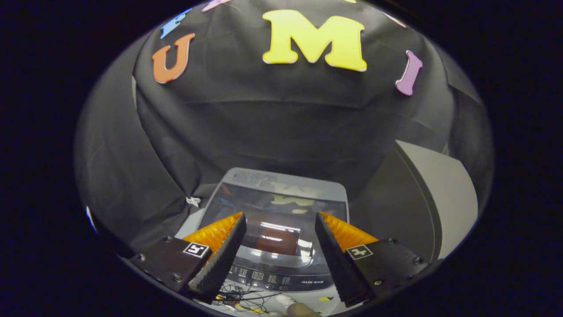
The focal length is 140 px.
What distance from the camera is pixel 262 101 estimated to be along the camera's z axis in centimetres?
50.2

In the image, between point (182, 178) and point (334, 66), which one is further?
point (182, 178)

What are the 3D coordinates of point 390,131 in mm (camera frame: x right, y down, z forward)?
(504, -157, 529)

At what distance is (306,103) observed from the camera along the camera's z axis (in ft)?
1.620

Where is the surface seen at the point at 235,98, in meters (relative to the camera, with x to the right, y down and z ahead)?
(-0.199, -0.281, 0.496)

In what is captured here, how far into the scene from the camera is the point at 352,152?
25.12 inches

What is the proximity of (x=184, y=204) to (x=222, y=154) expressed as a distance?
73.6 cm

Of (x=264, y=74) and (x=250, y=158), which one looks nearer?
(x=264, y=74)

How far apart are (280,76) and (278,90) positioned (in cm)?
6.1

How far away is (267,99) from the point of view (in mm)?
495

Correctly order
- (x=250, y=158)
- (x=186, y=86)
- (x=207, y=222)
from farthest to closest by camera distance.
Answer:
1. (x=250, y=158)
2. (x=186, y=86)
3. (x=207, y=222)

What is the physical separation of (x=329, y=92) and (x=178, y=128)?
77.7cm

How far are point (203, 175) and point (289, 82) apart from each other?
0.857 meters

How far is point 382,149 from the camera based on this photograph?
1.992 ft

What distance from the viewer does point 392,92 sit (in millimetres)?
394

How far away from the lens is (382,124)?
20.18 inches

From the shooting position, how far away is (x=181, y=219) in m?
0.844
